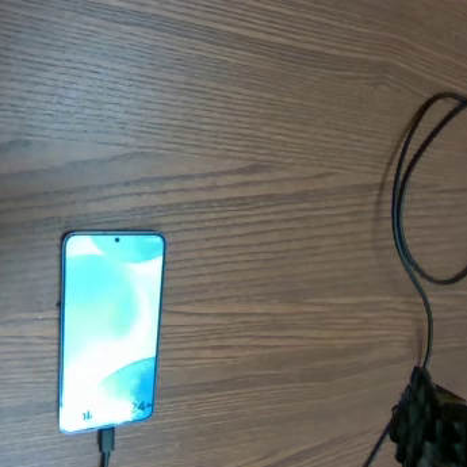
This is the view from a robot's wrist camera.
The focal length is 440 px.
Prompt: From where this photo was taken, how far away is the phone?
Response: 31.9cm from the camera.

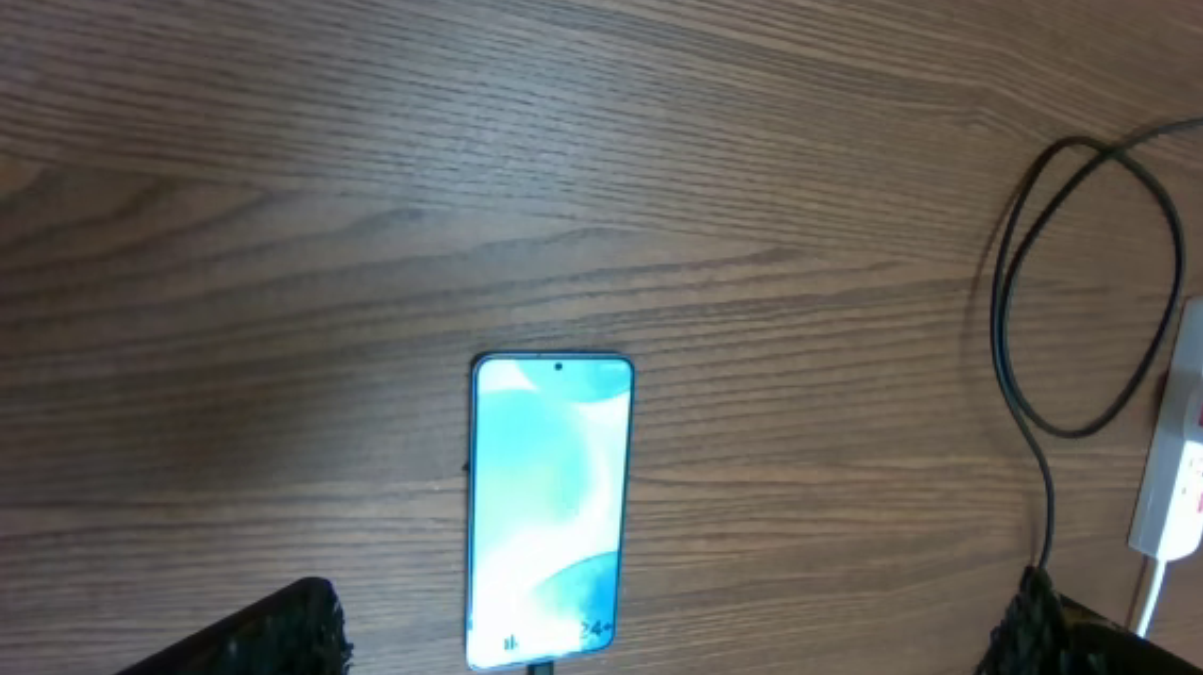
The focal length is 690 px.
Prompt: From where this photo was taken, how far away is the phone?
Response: 31.9cm from the camera.

